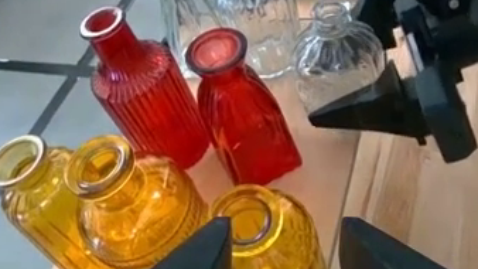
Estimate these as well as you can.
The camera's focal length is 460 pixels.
### If something is placed just right of the red vase at (139, 85) in the picture, is it on the side of the red vase at (139, 85) that faces the amber vase at (26, 170)?
No

### If a pointer moved straight across the picture from right to left, would it pass the amber vase at (26, 170) before the red vase at (139, 85)?
No

### Rotate this image 180 degrees: would the amber vase at (26, 170) then appear lower than the red vase at (139, 85)?
No

